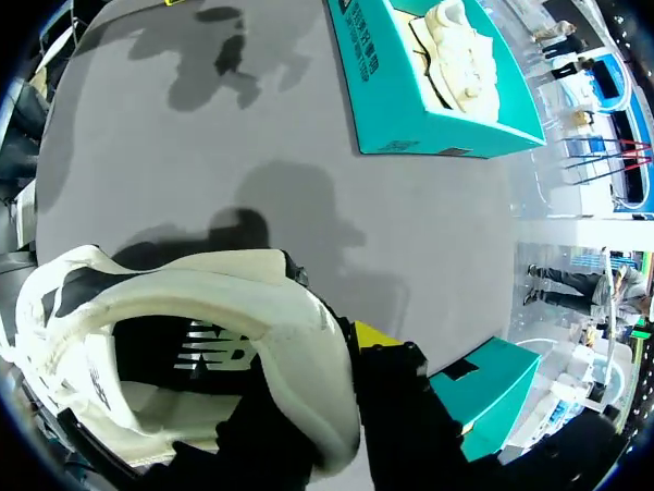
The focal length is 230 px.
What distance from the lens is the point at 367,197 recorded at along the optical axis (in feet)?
0.974

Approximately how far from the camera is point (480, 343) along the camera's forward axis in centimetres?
39.1

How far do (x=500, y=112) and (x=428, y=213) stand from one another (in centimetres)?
25.9

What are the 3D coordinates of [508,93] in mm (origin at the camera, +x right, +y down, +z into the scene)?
(324, -274, 247)

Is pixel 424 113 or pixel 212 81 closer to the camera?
pixel 424 113

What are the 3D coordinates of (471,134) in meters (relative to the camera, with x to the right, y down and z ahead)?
(0.168, -0.130, 0.208)

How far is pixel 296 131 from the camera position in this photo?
0.266m

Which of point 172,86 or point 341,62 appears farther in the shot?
point 341,62

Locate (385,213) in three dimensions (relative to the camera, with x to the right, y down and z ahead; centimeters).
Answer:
(8.0, -4.3, 30.5)

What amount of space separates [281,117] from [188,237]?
0.621 feet

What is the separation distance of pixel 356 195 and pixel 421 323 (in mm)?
229

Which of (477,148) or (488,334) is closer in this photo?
(477,148)

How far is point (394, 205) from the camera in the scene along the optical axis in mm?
308

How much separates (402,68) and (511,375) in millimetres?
490

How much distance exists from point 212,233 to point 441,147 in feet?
1.050

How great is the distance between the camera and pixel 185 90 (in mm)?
219

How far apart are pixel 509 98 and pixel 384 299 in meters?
0.424

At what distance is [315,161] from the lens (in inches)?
10.84

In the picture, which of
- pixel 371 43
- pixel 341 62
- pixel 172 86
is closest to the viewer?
pixel 371 43

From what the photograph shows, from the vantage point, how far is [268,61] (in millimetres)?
244

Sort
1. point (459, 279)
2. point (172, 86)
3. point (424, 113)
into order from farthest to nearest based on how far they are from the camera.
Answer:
point (459, 279) → point (172, 86) → point (424, 113)

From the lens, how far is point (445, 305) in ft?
1.145

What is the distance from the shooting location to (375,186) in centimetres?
29.9
